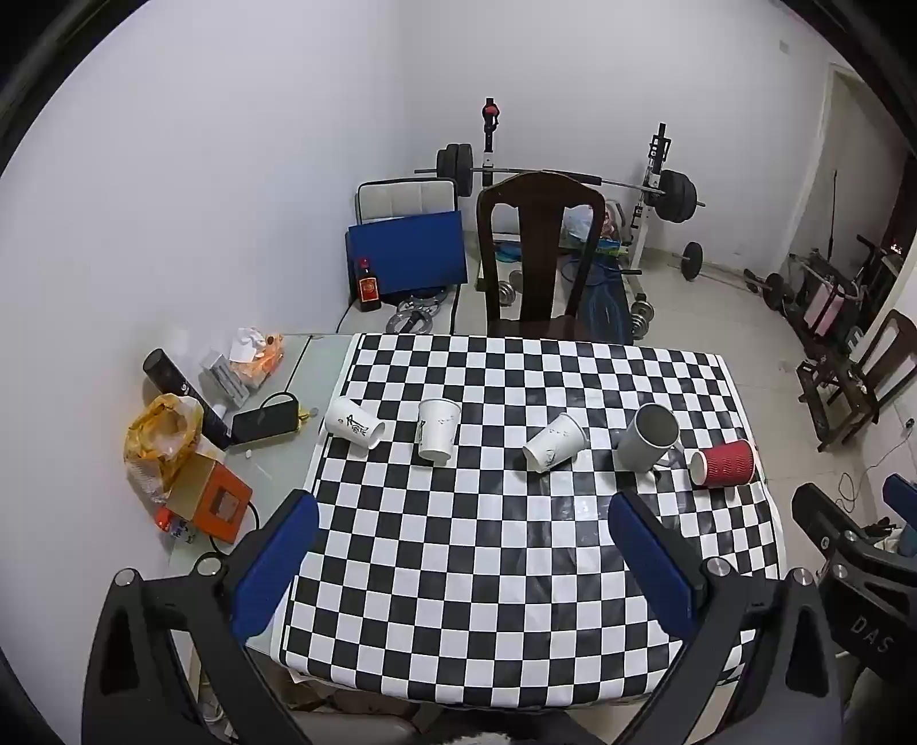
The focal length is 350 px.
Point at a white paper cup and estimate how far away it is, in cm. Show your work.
Location: (561, 438)
Edge pixels: (540, 431), (565, 460)
Apparent span = √((565 - 540)² + (460 - 431)²) = 38 px
Real span ≈ 6.0 cm
Distance = focal length × real span / apparent span = 350 × 6.0 / 38 = 55.3 cm
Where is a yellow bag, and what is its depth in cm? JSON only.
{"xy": [164, 435], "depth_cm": 39.8}
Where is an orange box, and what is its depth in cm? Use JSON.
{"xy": [208, 495], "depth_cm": 41.6}
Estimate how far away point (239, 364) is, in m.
0.639
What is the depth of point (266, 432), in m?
0.584
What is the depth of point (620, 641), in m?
0.367
